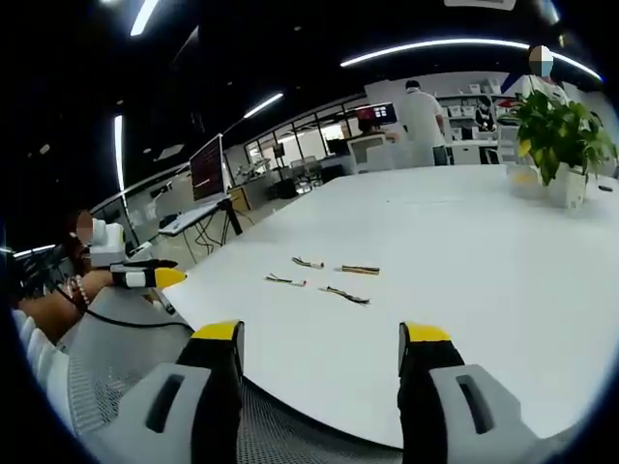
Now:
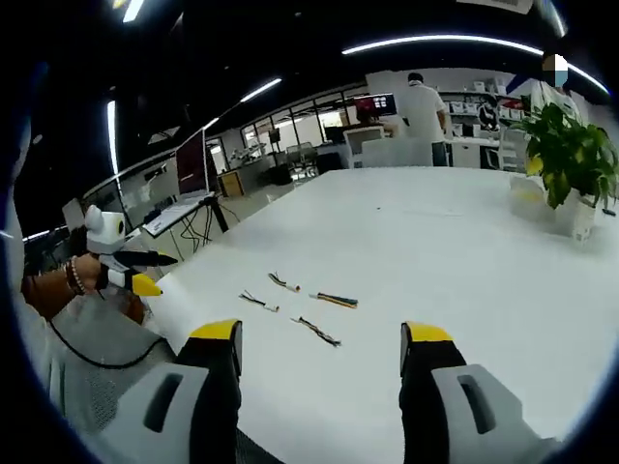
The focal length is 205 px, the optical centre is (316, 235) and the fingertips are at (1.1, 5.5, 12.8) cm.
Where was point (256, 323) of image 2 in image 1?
[283, 297]
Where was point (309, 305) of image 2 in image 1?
[334, 277]
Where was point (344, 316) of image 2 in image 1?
[369, 282]
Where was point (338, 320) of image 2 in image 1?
[363, 285]
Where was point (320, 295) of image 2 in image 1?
[344, 268]
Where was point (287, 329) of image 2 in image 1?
[315, 297]
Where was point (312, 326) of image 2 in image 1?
[340, 291]
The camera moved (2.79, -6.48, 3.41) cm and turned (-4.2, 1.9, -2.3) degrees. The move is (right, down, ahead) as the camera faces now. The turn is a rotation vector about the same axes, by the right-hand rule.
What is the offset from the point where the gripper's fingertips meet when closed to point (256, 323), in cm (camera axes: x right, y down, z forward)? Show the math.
Same point in image 1: (283, 297)
Lens distortion: too large to triangulate
Estimated depth ≈ 29.8 cm
Right of the camera ≈ -9.7 cm
Down from the camera ≈ 14.2 cm
Offset = (right, down, depth) - fingertips = (-9.7, 14.2, 29.8) - (1.1, 5.5, 12.8) = (-10.8, 8.7, 17.0) cm
If I closed now, would that point be between the fingertips? no
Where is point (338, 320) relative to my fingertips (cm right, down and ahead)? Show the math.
Same point in image 1: (363, 285)
Lens distortion: too large to triangulate
Estimated depth ≈ 27.3 cm
Right of the camera ≈ 3.0 cm
Down from the camera ≈ 12.1 cm
Offset = (right, down, depth) - fingertips = (3.0, 12.1, 27.3) - (1.1, 5.5, 12.8) = (1.9, 6.6, 14.5) cm
If I closed now, would that point be between the fingertips? no
